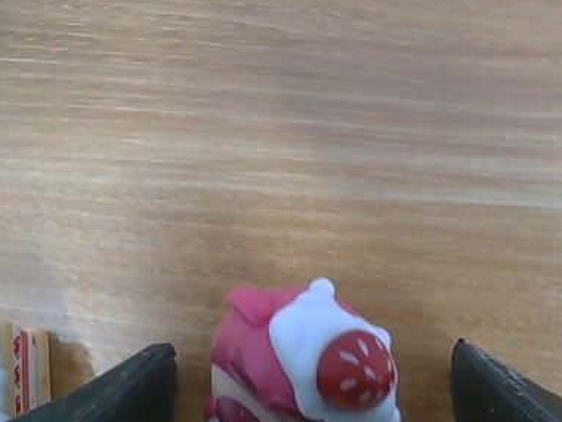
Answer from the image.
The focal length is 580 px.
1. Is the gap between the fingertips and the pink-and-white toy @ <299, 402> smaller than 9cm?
yep
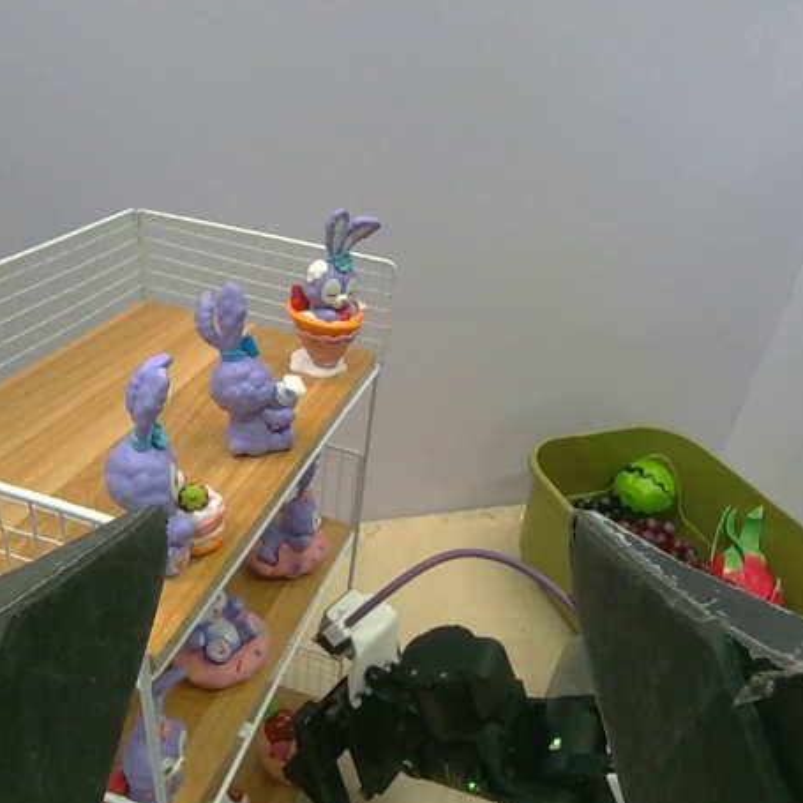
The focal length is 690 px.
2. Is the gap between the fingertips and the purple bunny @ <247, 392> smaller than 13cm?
nope
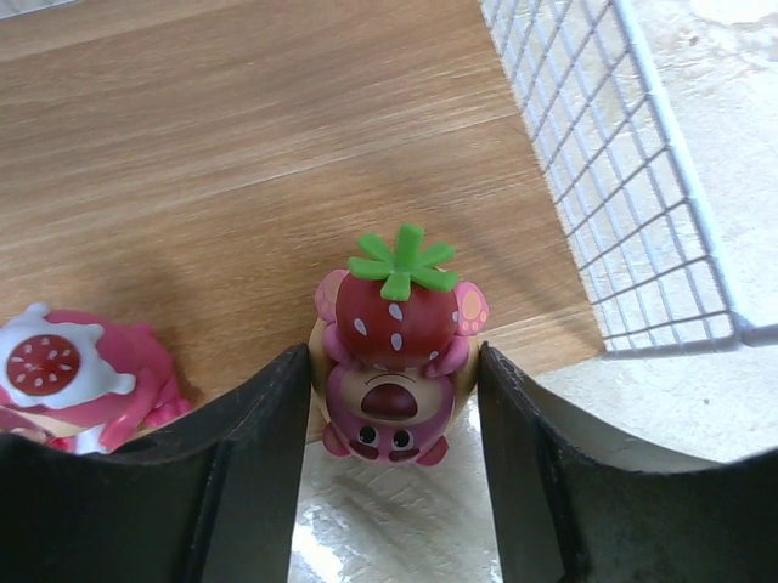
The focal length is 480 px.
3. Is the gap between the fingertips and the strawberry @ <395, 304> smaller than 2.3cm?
nope
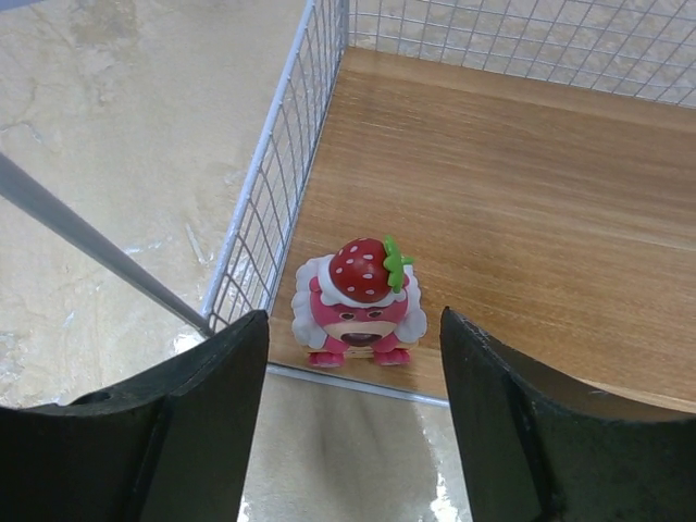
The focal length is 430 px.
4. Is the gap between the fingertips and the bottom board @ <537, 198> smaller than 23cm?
yep
